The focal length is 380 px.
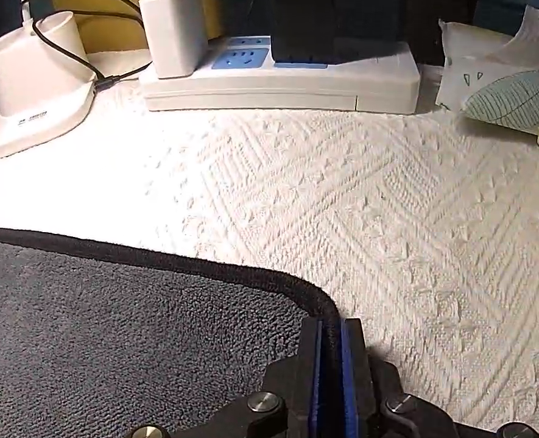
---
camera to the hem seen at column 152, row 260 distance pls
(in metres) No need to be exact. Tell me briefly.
Looks like 0.15 m.

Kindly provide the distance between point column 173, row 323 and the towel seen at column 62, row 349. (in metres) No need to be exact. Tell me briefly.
That's roughly 0.05 m.

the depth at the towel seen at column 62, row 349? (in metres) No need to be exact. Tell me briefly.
Around 0.12 m.

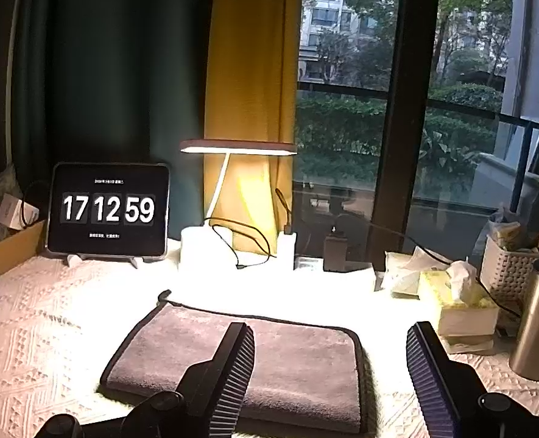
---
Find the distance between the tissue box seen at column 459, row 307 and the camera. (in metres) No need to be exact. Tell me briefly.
It's roughly 0.45 m from the lens.

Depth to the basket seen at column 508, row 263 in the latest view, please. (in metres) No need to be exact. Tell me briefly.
Maybe 0.53 m.

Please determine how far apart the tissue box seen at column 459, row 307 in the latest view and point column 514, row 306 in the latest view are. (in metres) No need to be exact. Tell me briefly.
About 0.17 m.

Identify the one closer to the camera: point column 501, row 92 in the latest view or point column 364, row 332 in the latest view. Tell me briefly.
Point column 364, row 332 in the latest view is nearer the lens.

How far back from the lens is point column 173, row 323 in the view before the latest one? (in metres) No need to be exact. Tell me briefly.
About 0.13 m from the camera.

